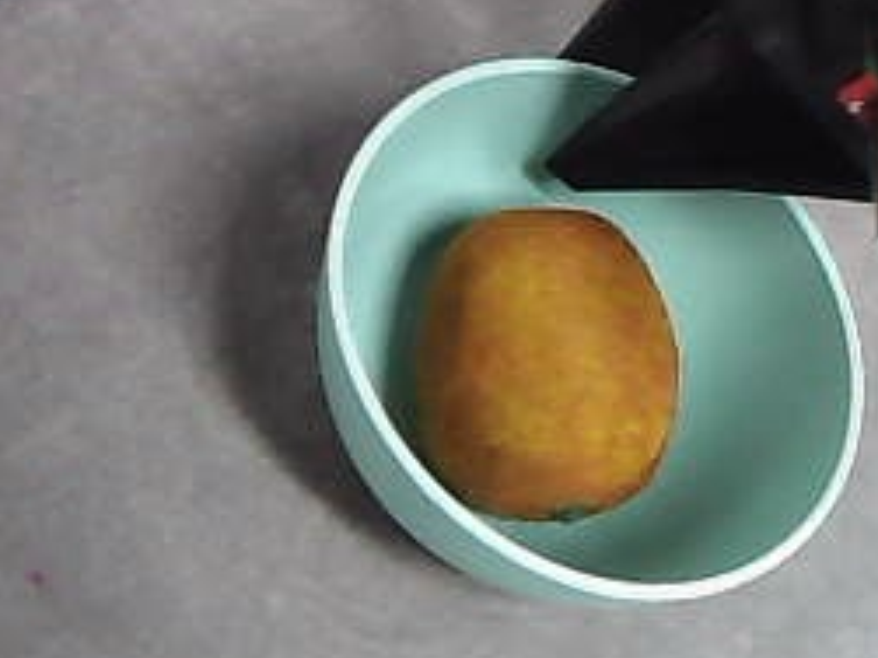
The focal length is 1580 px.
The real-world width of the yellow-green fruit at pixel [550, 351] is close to 0.054 m.
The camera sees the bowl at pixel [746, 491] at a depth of 0.347 m.
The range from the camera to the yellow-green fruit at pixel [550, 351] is 0.325 m.
